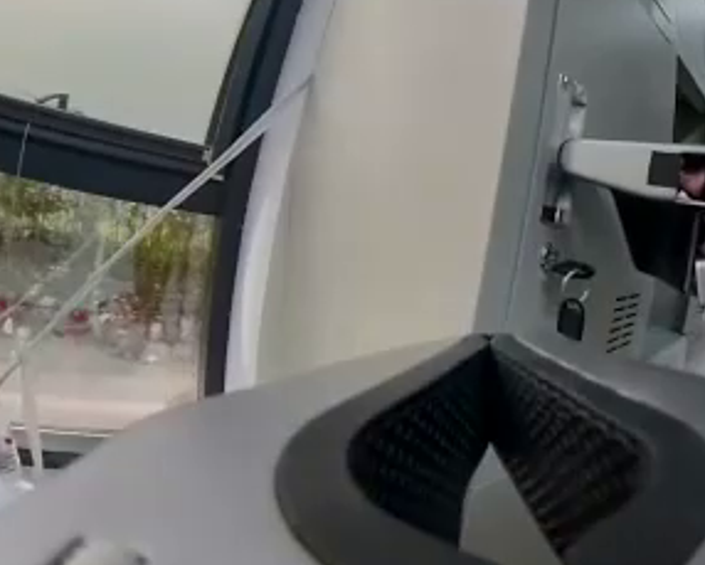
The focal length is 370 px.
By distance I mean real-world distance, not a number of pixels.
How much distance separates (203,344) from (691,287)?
36.42 inches

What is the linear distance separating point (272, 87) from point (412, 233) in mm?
648

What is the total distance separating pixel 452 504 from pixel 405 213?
0.219 m

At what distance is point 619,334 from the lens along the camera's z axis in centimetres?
33.8

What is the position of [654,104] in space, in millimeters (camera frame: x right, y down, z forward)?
(317, -177, 276)

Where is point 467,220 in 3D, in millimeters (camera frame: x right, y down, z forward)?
(71, -37, 228)

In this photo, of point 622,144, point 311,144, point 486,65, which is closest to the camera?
point 622,144

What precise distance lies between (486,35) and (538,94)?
0.194 feet

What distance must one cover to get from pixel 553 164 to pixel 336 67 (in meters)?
0.343

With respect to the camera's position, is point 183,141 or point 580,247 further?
point 183,141

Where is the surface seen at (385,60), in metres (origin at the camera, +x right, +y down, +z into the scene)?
(0.021, -0.215, 0.328)

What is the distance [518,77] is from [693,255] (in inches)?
6.43

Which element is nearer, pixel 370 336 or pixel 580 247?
pixel 580 247

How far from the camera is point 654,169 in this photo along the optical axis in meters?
0.150

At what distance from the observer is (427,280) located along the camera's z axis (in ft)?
0.870

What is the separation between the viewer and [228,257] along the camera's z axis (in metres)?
0.844

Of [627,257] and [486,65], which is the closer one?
[486,65]

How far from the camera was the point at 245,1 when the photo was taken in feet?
2.441

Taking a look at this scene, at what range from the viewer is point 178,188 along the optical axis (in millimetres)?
777

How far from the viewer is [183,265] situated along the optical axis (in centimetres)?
91.4

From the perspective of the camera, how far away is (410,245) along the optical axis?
284 millimetres

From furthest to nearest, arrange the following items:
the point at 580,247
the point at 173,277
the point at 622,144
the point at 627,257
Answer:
1. the point at 173,277
2. the point at 627,257
3. the point at 580,247
4. the point at 622,144

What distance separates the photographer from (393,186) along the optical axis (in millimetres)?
306
